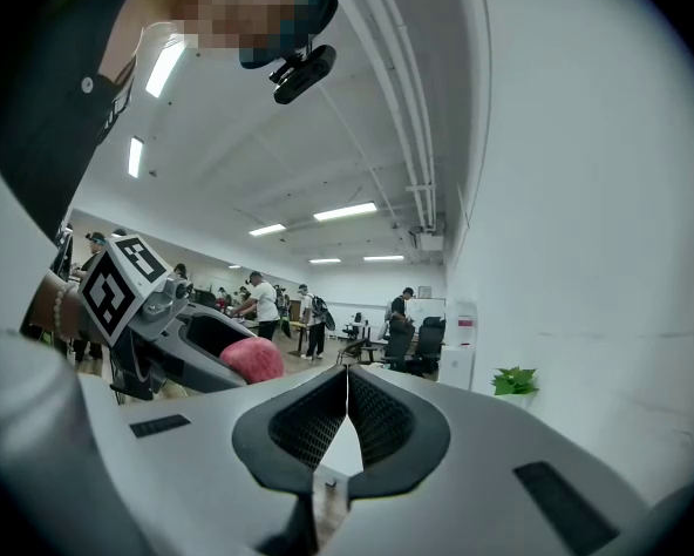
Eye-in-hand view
Compute the depth difference, the spot at pixel (x=474, y=228) minus the spot at pixel (x=497, y=341). I need it in meters. Number only.
0.65
Compute the depth difference, the spot at pixel (x=298, y=147) minus the spot at pixel (x=511, y=269). I need it in meters. Number only.
1.68
Compute the depth difference, the spot at pixel (x=224, y=234) minus the spot at pixel (x=489, y=298). I need it in meters. Number only.
3.41
